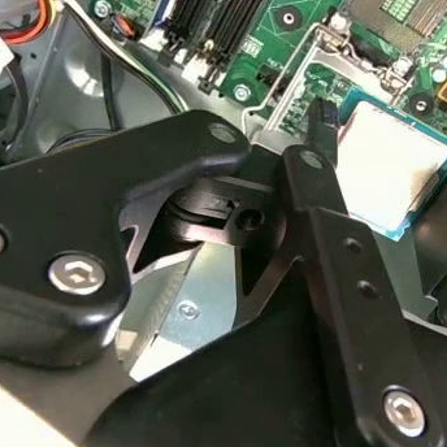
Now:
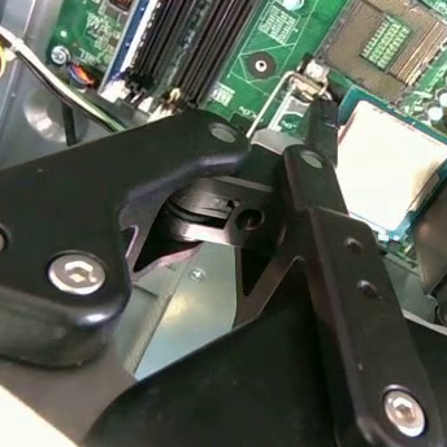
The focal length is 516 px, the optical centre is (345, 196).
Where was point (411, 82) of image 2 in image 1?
[427, 34]
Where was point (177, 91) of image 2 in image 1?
[210, 42]
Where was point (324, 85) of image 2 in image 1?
[347, 36]
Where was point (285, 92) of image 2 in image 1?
[310, 44]
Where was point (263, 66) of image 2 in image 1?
[290, 19]
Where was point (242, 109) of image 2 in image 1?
[270, 61]
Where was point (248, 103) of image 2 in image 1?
[276, 54]
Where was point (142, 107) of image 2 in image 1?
[177, 58]
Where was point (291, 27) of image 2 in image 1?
out of view
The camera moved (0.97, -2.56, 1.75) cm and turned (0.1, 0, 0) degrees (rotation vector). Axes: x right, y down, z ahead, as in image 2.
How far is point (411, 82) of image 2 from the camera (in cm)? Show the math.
Same point in image 1: (427, 34)
Lens distortion: small
With the camera's turn undone = (427, 34) rotated by (-0.1, 0, 0) degrees = (427, 35)
Shift in y = 35 - 82 = -47 px
Pixels from centre = 35 - 196 = -161 px
Depth = (focal length · move down - pixels from centre · move ahead) / shift = (516 · (-2.56) - (-161) · 1.75) / (-47) = (-1320.96 - (-281.75)) / (-47) = -1039.21 / (-47) = 22.1 cm
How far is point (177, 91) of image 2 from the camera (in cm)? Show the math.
Same point in image 1: (210, 42)
Lens distortion: small
With the camera's turn undone = (210, 42) rotated by (-0.1, 0, 0) degrees = (210, 43)
Shift in y = 43 - 91 = -48 px
Pixels from centre = 43 - 196 = -153 px
Depth = (focal length · move down - pixels from centre · move ahead) / shift = (516 · (-2.56) - (-153) · 1.75) / (-48) = (-1320.96 - (-267.75)) / (-48) = -1053.21 / (-48) = 21.9 cm
